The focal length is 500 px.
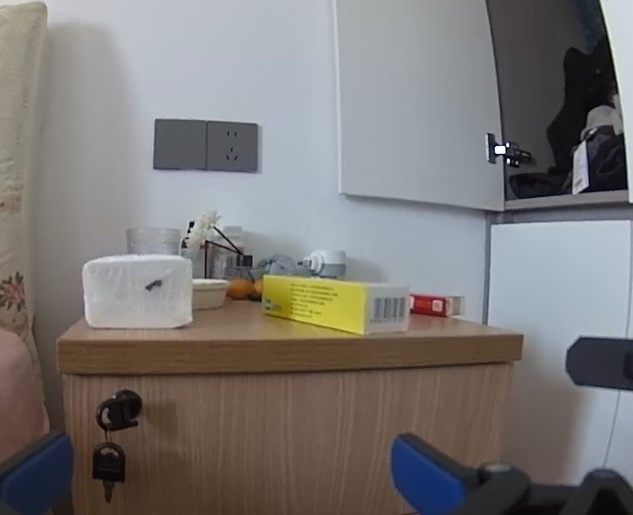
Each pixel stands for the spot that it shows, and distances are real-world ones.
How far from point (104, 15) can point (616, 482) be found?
0.917 meters

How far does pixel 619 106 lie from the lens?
2.615 feet

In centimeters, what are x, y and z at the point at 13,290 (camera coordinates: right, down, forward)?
(-41.9, 3.6, 59.7)

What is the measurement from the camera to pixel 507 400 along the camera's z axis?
17.68 inches

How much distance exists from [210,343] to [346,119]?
61.2cm

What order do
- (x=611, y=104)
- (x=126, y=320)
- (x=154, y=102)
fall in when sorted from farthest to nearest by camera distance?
(x=611, y=104) > (x=154, y=102) > (x=126, y=320)

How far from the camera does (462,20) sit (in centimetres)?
93.3

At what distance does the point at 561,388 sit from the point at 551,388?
23 millimetres

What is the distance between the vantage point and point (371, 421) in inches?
15.69

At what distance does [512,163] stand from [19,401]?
953 millimetres

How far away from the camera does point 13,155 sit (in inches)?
23.65

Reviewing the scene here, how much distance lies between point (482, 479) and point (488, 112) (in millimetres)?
975

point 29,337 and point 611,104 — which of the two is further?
point 611,104

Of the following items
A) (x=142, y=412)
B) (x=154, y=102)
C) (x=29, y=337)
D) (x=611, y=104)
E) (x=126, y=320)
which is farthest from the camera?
(x=611, y=104)

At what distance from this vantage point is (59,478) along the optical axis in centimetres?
10.8

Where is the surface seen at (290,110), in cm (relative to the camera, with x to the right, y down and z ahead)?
(-4.1, -25.9, 84.7)

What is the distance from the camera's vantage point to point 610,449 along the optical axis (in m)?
0.621

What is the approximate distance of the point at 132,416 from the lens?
0.325 metres

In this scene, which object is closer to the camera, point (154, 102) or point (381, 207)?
point (154, 102)

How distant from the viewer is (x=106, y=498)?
31.8 cm

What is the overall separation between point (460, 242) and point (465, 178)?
0.126 metres

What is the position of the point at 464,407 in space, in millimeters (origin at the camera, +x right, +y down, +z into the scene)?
(140, 134, 431)

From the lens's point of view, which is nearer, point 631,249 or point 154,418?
point 154,418
